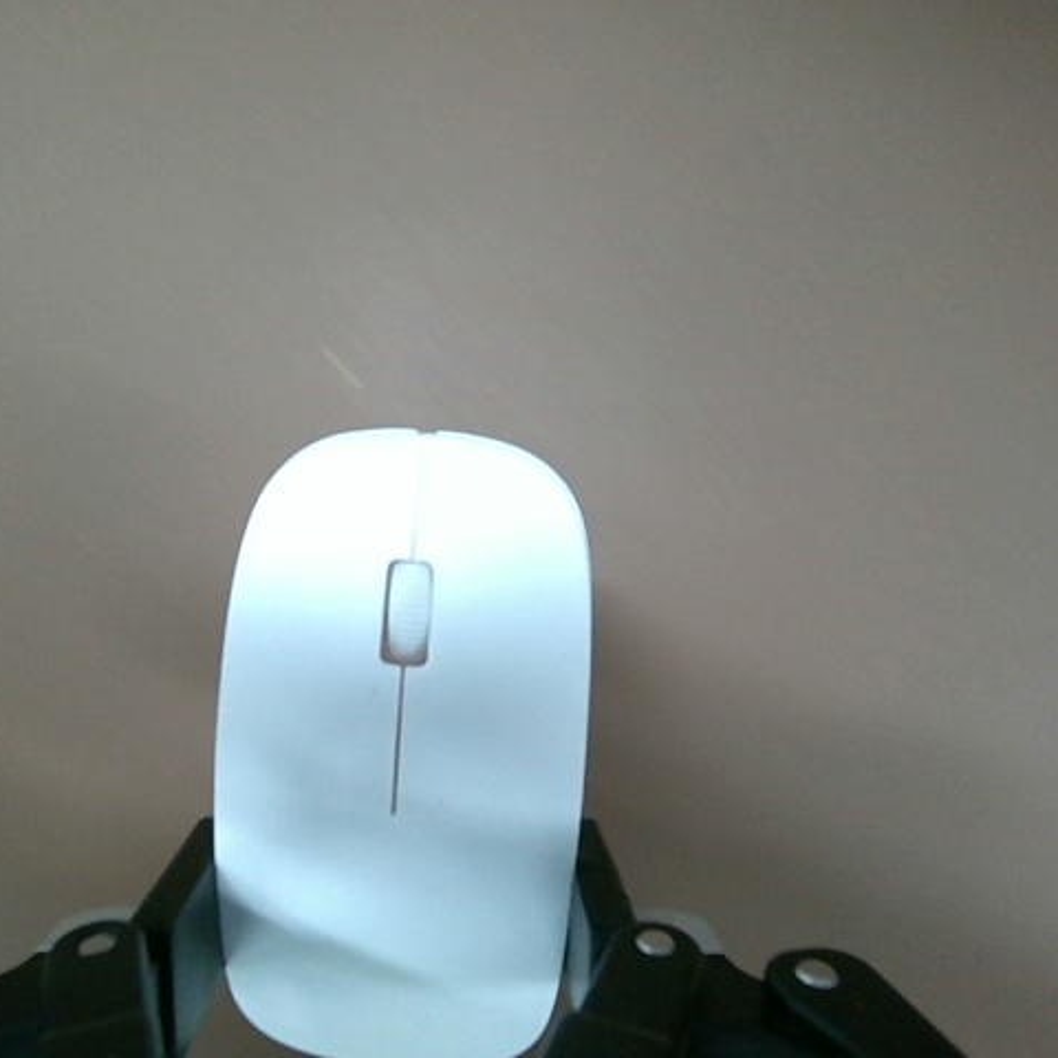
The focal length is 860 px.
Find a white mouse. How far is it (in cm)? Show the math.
Position in the image: (406, 688)
Opposite edges: (217, 734), (582, 756)
Size in pixels = √((582 − 217)² + (756 − 734)²) = 366 px
True size ≈ 5.7 cm
Distance from the camera = focal length × true size / size in pixels = 860 × 5.7 / 366 = 13.4 cm
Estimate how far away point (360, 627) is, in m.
0.132
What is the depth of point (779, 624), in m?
0.250
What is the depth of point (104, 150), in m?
0.257
